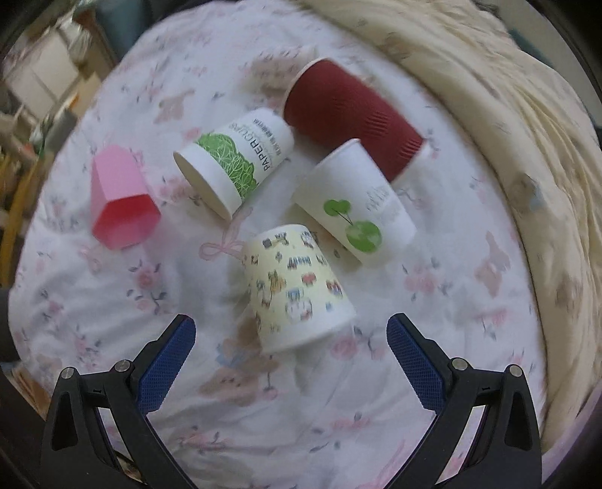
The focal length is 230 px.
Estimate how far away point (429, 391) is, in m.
0.06
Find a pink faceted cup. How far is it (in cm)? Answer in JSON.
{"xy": [120, 199], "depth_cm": 13.9}
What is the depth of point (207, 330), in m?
0.17
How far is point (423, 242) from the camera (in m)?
0.19
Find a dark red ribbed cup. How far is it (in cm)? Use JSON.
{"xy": [356, 116], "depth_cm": 16.2}
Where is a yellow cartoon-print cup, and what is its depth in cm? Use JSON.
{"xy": [297, 289], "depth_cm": 12.8}
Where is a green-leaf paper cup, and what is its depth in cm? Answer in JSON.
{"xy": [235, 163], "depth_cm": 15.0}
